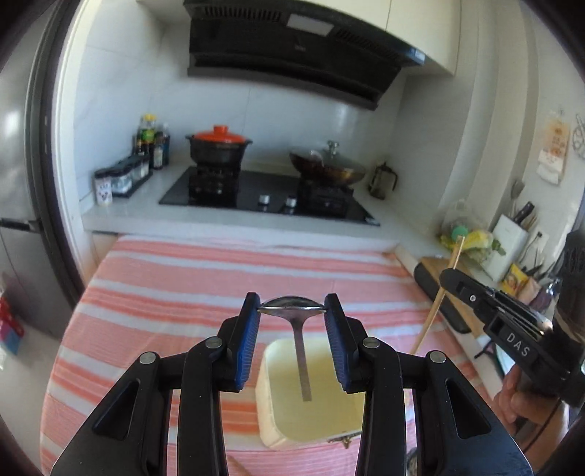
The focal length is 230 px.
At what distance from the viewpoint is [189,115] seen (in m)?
0.845

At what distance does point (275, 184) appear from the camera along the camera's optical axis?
892mm

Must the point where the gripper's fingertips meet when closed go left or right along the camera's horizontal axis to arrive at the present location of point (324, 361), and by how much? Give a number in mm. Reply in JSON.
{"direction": "right", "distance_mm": 44}

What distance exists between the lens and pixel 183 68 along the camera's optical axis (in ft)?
2.330

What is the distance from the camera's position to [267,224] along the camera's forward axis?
2.002ft

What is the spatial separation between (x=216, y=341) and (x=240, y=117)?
3.447ft

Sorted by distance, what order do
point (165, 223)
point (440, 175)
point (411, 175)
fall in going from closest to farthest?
point (165, 223)
point (440, 175)
point (411, 175)

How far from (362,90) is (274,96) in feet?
1.336

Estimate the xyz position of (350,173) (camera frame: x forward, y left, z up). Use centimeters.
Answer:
(74.7, -21.2, 24.3)

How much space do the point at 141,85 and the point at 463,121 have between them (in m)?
1.305

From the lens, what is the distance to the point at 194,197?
647 mm

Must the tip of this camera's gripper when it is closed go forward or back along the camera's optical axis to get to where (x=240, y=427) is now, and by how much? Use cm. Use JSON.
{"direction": "forward", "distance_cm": 9.7}

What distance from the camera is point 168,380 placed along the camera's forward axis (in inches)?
2.41

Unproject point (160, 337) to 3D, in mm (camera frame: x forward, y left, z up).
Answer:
(313, 221, -161)

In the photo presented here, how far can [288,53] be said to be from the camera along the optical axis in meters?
0.653

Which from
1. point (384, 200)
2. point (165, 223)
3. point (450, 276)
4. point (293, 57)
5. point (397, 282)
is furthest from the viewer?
point (384, 200)

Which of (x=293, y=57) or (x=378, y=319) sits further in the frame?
(x=293, y=57)

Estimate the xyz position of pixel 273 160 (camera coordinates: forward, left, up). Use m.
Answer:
(1.052, 0.084, 0.401)

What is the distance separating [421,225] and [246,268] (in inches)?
29.88

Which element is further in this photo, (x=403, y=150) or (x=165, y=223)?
(x=403, y=150)

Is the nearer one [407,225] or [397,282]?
[397,282]

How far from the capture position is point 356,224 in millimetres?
737

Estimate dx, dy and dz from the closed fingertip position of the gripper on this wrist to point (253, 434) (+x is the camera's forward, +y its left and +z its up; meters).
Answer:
(0.092, 0.051, -0.228)

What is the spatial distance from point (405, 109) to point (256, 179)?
86.0cm

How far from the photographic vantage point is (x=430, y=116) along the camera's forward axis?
756 millimetres

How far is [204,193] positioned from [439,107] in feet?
3.375

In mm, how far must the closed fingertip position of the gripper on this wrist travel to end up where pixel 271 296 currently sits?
343
